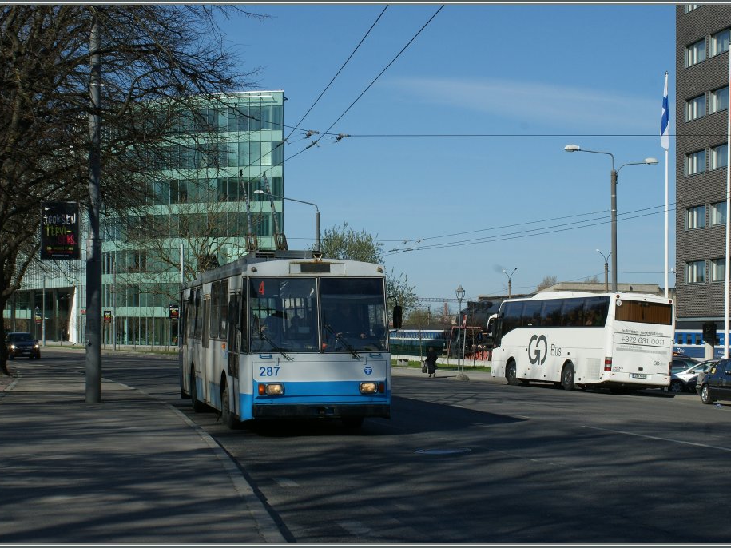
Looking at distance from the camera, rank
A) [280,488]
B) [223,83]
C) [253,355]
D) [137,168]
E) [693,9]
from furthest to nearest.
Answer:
[693,9] > [137,168] > [223,83] > [253,355] > [280,488]

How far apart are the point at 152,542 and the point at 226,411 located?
1027 cm

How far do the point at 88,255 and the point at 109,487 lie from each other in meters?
12.1

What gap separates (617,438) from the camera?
15.9 metres

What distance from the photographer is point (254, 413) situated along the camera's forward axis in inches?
614

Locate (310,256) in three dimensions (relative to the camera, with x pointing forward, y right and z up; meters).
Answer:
(16.79, -0.94, 0.29)

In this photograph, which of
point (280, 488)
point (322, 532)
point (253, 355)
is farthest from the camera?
point (253, 355)

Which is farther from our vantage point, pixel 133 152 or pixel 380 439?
pixel 133 152

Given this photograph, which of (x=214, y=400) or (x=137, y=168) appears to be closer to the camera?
(x=214, y=400)

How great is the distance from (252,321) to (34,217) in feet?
60.2

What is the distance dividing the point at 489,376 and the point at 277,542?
40.4 m

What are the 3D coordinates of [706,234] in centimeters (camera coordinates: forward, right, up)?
(5994, 2073, 240)

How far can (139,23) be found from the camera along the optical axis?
17.6 m

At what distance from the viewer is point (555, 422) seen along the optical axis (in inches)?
749

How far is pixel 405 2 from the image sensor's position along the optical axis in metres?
18.0

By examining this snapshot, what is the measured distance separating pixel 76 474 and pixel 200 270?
50.3 m

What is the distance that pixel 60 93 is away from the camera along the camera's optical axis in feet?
60.8

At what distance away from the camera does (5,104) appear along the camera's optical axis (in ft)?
62.2

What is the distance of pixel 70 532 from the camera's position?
7779mm

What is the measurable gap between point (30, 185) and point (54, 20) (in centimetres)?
384

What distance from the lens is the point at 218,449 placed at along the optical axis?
1331 cm

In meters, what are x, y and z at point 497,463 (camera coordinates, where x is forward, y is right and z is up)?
(12.81, 1.71, -2.47)

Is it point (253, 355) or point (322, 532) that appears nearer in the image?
point (322, 532)
